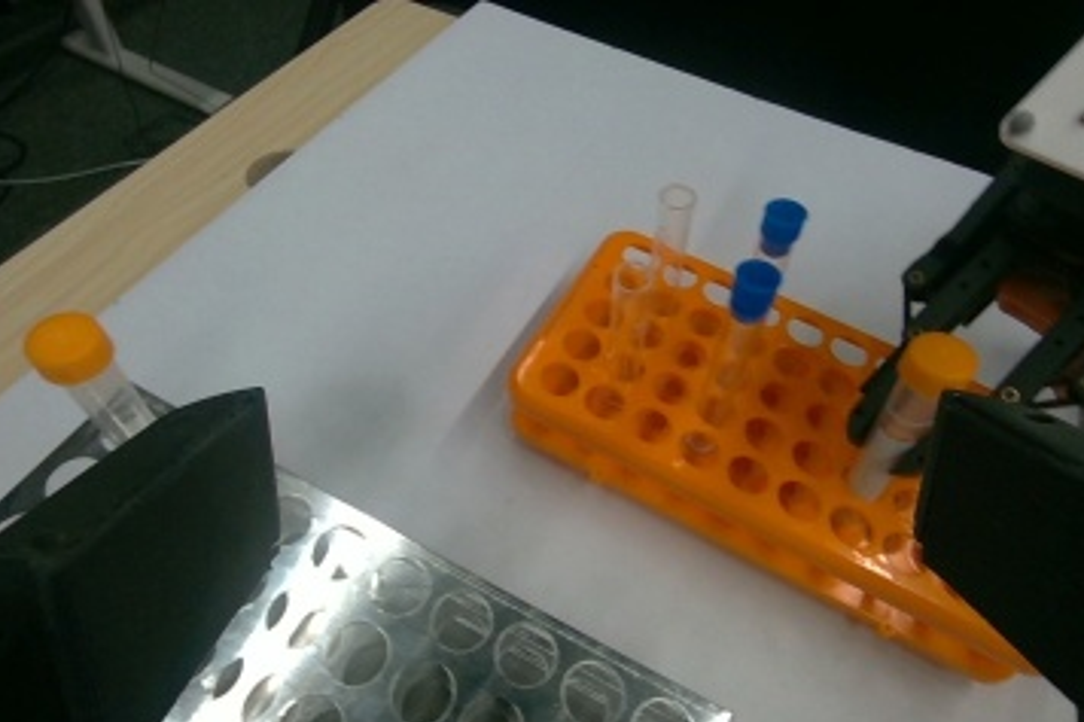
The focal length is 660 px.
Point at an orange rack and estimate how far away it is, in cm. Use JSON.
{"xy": [756, 495], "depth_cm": 27.1}
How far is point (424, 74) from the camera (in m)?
0.502
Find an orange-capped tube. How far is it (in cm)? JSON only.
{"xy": [68, 342], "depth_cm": 19.4}
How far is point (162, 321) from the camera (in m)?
0.356
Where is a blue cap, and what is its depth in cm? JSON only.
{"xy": [756, 278], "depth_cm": 22.7}
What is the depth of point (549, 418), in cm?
29.1
